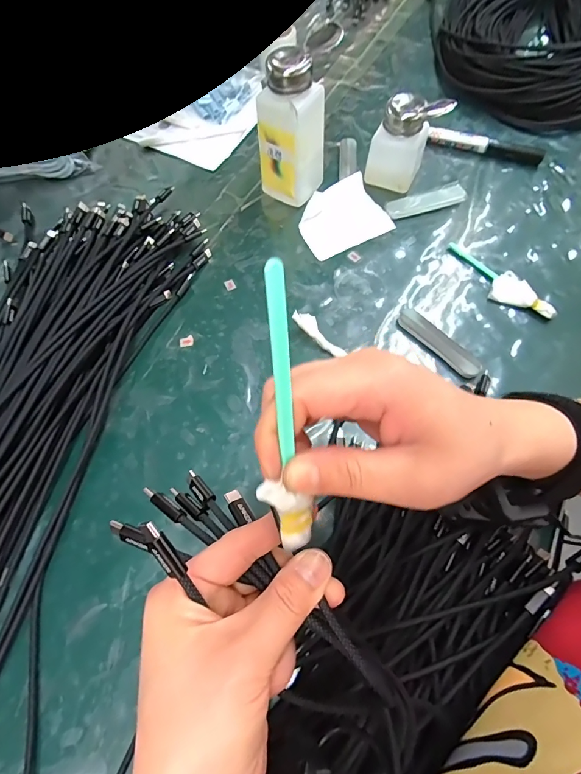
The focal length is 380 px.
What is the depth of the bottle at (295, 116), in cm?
37.6
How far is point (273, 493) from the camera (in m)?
0.135
